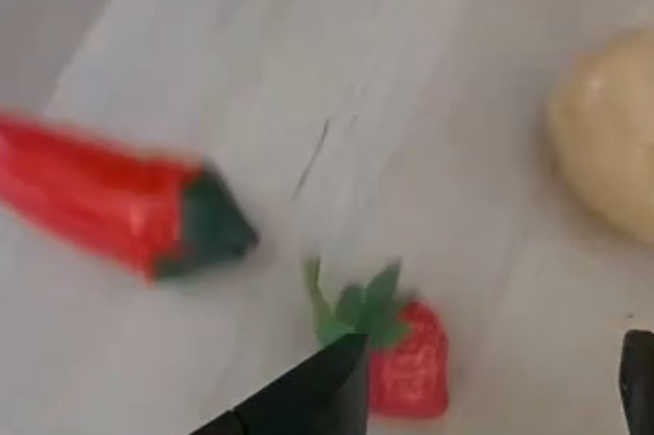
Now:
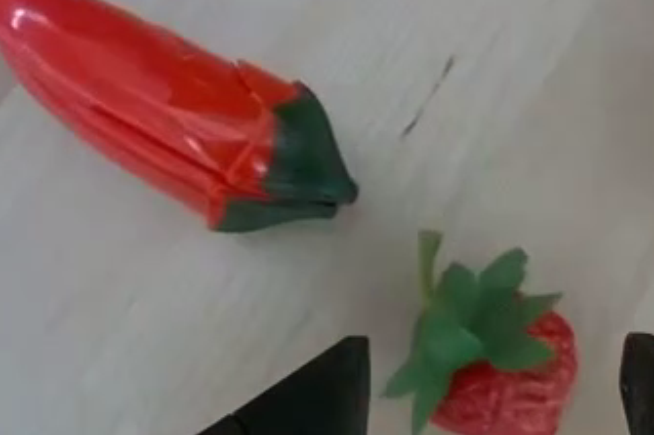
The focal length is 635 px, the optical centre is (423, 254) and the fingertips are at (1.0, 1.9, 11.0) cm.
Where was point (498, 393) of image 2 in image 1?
[379, 368]
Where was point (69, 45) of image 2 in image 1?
[22, 161]
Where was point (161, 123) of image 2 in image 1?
[97, 209]
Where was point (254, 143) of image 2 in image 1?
[169, 213]
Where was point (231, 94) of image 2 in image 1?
[147, 180]
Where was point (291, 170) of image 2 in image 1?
[199, 229]
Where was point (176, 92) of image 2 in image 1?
[106, 185]
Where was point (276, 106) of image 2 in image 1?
[183, 183]
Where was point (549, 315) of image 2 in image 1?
[414, 303]
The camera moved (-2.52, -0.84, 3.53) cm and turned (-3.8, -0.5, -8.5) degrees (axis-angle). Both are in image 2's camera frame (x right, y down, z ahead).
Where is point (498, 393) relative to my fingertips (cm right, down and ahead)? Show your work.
In image 1: (379, 368)
Lens distortion: small
Without the rotation = (379, 368) rotated by (3.8, 0.5, 8.5) degrees = (372, 318)
Parallax in x = 372 − 498 = -126 px
Pixels from centre = 372 − 423 = -51 px
Depth = (focal length × move right − pixels from centre × move ahead) / parallax = (635 × (-2.52) − (-51) × 3.53) / (-126) = (-1600.2 − (-180.03)) / (-126) = -1420.17 / (-126) = 11.3 cm
Right of the camera = (x − centre x) × depth / focal length = (498 − 423) × 11.3 / 635 = 1.3 cm
Down from the camera = (y − centre y) × depth / focal length = (393 − 254) × 11.3 / 635 = 2.5 cm
From the fingertips = (right, down, depth) − fingertips = (1.3, 2.5, 11.3) − (1.0, 1.9, 11.0) = (0.3, 0.6, 0.3) cm
Between the fingers? yes
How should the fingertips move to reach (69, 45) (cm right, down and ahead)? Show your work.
In image 1: (22, 161)
Lens distortion: small
Without the rotation = (22, 161) rotated by (3.8, 0.5, 8.5) degrees = (45, 59)
Parallax in x = 45 − 69 = -24 px
Pixels from centre = 45 − 423 = -378 px
Depth = (focal length × move right − pixels from centre × move ahead) / parallax = (635 × (-2.52) − (-378) × 3.53) / (-24) = (-1600.2 − (-1334.34)) / (-24) = -265.86 / (-24) = 11.1 cm
Right of the camera = (x − centre x) × depth / focal length = (69 − 423) × 11.1 / 635 = -6.2 cm
Down from the camera = (y − centre y) × depth / focal length = (45 − 254) × 11.1 / 635 = -3.7 cm
From the fingertips = (right, down, depth) − fingertips = (-6.2, -3.7, 11.1) − (1.0, 1.9, 11.0) = (-7.2, -5.6, 0.1) cm
Between the fingers? no
